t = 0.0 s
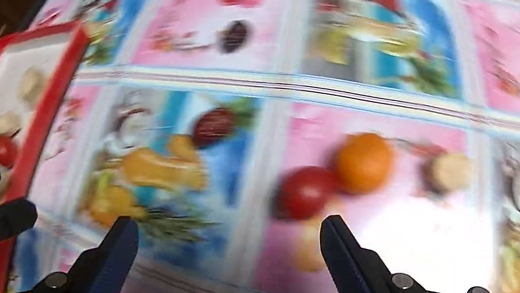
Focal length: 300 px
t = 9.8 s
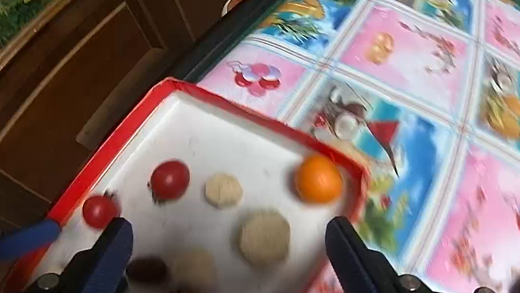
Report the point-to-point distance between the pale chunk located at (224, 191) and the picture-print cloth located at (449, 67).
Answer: My estimate is 0.256 m.
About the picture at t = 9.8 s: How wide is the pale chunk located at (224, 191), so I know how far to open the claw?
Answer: About 0.027 m, judging by the image.
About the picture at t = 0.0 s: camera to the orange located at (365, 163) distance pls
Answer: Roughly 0.139 m.
